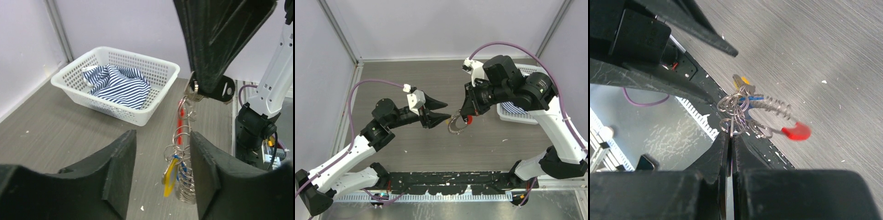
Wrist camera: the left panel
Compute the lateral displacement of the basket at [113, 110] from the center of the fingertips. (Unit: millimeters) Leave out the unit. Use signs: + is right.
-147

What depth does the camera see the basket at [113, 110] at, in millimeters? Leave out the unit.
572

